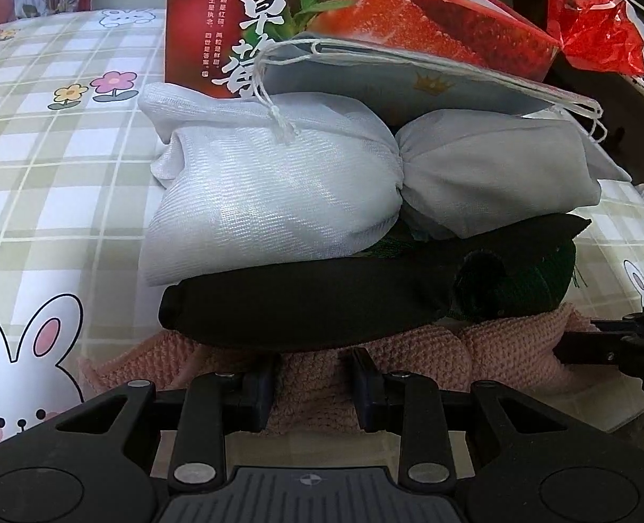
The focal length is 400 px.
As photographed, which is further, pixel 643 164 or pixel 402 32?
pixel 643 164

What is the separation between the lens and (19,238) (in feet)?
0.56

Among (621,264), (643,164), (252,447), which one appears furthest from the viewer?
(643,164)

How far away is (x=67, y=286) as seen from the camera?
0.17 meters

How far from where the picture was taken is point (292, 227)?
153mm

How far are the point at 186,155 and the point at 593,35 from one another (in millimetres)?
521

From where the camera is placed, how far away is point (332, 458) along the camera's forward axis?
14.9 cm

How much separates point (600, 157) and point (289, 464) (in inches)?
8.45

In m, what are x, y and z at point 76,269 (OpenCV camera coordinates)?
(-0.123, 0.004, 0.173)

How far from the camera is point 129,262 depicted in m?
0.18

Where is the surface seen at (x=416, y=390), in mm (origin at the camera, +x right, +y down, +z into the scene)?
(24, 32, 93)

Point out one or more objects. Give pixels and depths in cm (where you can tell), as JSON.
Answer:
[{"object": "black padded mask", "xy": [308, 308]}, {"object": "red strawberry box", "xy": [372, 10], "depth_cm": 22.0}, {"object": "pink knit cloth", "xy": [505, 350], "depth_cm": 17.1}, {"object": "red plastic bag", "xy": [595, 27], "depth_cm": 35.2}, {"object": "checked rabbit tablecloth", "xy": [1, 168], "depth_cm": 19.6}, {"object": "tassel", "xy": [526, 276]}]

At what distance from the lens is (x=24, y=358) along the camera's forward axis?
0.455 ft

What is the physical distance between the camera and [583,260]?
0.926 ft

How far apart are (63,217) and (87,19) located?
0.36 metres

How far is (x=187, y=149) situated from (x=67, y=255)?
9.5 cm

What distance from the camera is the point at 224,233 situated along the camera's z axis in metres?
0.15

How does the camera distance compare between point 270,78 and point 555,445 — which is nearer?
point 555,445
